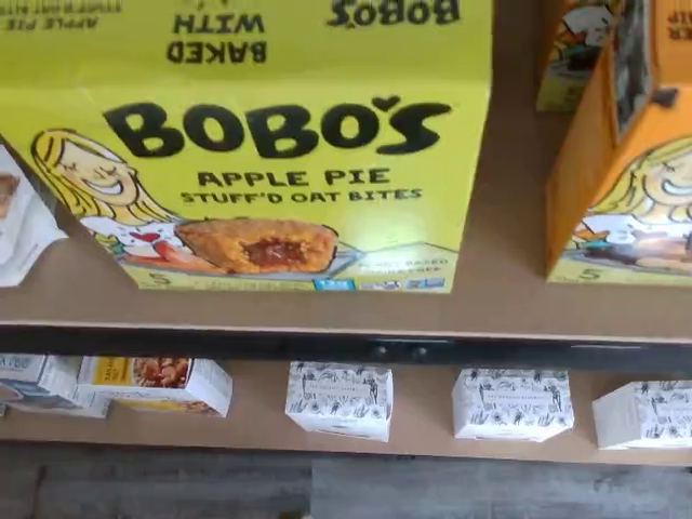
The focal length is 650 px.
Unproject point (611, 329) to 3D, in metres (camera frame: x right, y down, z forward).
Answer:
(0.119, 0.027, 0.305)

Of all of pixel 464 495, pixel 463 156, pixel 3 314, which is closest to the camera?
pixel 463 156

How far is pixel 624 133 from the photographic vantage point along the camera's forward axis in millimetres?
205

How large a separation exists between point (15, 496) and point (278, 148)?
1.018 m

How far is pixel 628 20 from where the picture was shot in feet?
0.657

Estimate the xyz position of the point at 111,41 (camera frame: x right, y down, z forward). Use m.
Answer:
(-0.070, -0.066, 0.190)

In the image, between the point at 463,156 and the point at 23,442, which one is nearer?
the point at 463,156

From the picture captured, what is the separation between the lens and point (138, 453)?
101.7 centimetres

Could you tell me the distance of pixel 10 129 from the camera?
0.207m

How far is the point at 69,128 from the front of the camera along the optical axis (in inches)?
8.01

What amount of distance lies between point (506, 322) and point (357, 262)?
81 mm

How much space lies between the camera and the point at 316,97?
0.186 m

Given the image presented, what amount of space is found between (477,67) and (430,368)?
813 mm

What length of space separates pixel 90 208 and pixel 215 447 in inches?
29.99

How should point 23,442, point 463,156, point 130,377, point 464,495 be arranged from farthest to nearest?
point 23,442 > point 464,495 > point 130,377 > point 463,156

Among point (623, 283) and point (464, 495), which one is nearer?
point (623, 283)

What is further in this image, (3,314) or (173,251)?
(3,314)

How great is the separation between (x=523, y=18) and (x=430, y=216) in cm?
18.4

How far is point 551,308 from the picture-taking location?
1.019 ft

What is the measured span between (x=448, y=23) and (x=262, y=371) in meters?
0.839

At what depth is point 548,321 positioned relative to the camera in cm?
30.9

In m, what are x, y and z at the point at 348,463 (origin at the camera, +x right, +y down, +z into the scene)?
(-0.010, 0.290, 0.988)

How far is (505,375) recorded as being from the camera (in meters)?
0.767
